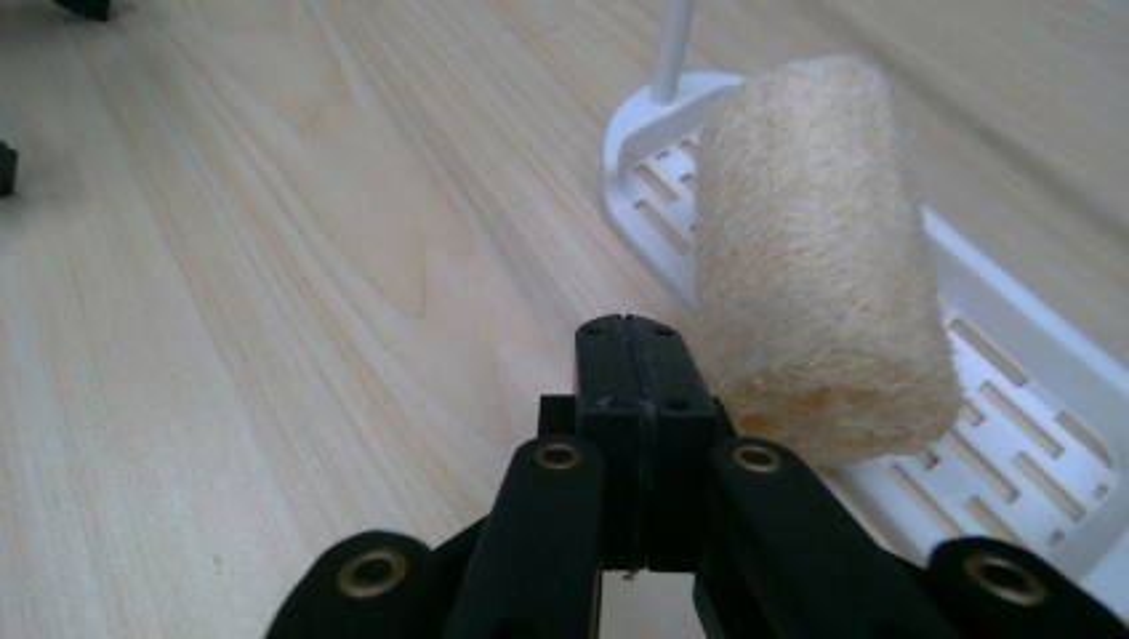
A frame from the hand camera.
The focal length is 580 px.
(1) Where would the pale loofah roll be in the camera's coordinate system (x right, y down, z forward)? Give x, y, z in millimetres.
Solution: (47, 6, 103)
